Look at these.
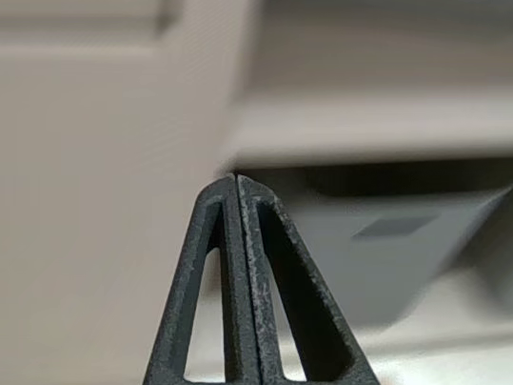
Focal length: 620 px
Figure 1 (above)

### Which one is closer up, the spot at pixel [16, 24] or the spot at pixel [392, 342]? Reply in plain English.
The spot at pixel [16, 24] is nearer the lens.

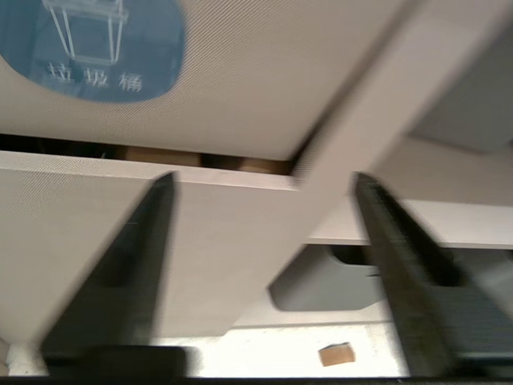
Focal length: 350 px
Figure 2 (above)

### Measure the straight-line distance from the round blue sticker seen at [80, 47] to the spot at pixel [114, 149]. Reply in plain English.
3.4in or so.

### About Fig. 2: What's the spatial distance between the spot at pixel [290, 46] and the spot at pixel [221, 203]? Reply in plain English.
About 6.0in apart.

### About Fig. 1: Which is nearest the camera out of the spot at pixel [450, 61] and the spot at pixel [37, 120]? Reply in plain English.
That would be the spot at pixel [37, 120].

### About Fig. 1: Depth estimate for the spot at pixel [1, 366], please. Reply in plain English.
It's about 27.5in away.

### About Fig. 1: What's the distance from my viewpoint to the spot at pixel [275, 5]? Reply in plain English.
Looks like 28.2in.

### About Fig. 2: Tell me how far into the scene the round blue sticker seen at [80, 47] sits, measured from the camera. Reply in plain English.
Roughly 7.1in.

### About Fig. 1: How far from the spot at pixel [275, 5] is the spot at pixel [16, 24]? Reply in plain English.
14.7in

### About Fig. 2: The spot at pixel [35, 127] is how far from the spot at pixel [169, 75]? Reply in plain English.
Just about 3.9in.

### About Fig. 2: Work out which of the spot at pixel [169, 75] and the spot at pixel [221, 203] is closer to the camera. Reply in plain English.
The spot at pixel [169, 75] is closer.

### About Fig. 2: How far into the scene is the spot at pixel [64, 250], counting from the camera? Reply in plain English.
It's 13.0in away.

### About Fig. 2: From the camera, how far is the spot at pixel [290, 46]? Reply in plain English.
The camera is 8.0in from the spot at pixel [290, 46].

